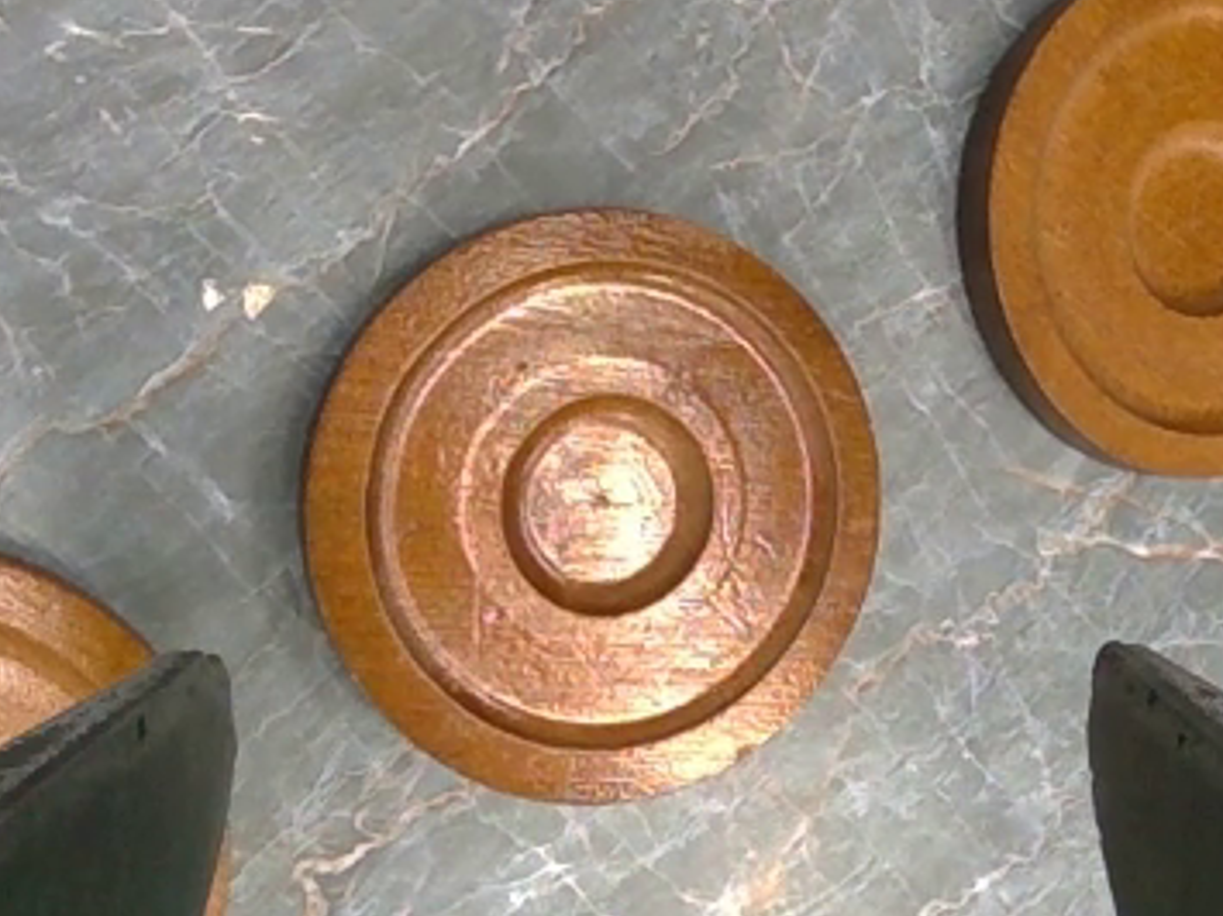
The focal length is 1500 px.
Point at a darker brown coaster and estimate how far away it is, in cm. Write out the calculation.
Position in the image: (590, 470)
Endpoints: (590, 211), (590, 800)
Size in the image = 800 - 211 = 589 px
True size ≈ 10.8 cm
Distance = focal length * true size / size in the image = 1500 * 10.8 / 589 = 27.5 cm
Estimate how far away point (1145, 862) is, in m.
0.131
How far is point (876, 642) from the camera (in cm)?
30.5
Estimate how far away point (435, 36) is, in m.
0.266
